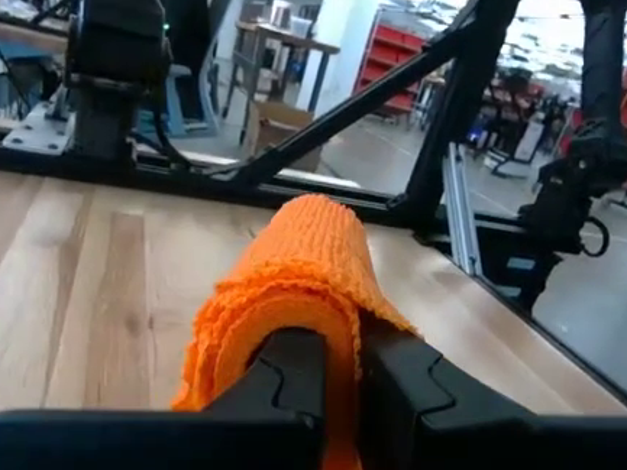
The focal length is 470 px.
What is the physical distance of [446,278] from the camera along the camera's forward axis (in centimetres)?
47.4

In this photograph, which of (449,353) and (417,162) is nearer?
(449,353)

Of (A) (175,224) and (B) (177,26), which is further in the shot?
(B) (177,26)

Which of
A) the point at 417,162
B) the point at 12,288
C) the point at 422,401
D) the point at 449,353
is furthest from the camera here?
the point at 417,162

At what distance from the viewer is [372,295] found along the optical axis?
9.6 cm

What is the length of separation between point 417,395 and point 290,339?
26mm

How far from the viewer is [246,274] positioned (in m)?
0.095

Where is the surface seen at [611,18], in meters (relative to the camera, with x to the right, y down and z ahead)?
(0.388, -0.283, 0.631)

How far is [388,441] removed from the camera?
0.070 meters

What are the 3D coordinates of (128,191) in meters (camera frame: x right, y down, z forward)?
(-0.181, -0.042, 0.447)

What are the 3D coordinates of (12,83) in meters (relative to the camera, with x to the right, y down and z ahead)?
(-1.187, -0.600, 1.767)

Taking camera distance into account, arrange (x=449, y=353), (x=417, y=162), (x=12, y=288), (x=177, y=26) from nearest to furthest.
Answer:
(x=12, y=288), (x=449, y=353), (x=417, y=162), (x=177, y=26)

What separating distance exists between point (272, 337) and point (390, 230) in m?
0.491

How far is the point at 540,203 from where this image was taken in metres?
0.702

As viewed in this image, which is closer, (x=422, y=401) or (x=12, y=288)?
(x=422, y=401)

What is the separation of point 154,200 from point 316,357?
0.409 metres

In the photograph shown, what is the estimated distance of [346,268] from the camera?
0.340 ft

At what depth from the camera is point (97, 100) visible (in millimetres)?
417

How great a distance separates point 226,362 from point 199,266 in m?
0.275

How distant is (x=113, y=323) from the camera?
0.262 metres

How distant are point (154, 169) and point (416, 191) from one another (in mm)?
300

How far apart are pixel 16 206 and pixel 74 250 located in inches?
3.31

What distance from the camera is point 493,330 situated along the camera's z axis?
1.287ft
